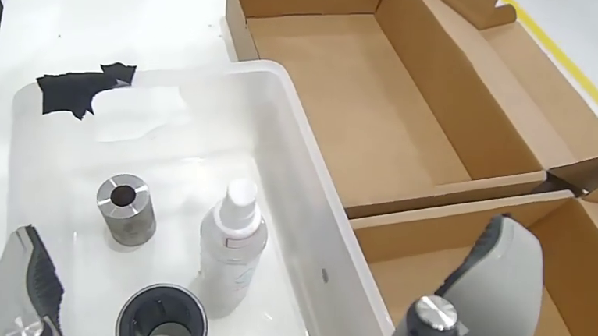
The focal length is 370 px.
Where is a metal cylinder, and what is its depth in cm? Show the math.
Location: (122, 199)
Edge pixels: (117, 174), (135, 245)
Size in pixels = sqrt((135 - 117)^2 + (245 - 174)^2) = 73 px
Actual size: about 5.8 cm
Distance = focal length * actual size / size in pixels = 370 * 5.8 / 73 = 29.4 cm
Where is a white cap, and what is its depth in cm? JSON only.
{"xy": [236, 216], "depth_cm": 18.2}
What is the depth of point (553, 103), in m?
0.466
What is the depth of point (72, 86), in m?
0.259
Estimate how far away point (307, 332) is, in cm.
28.1
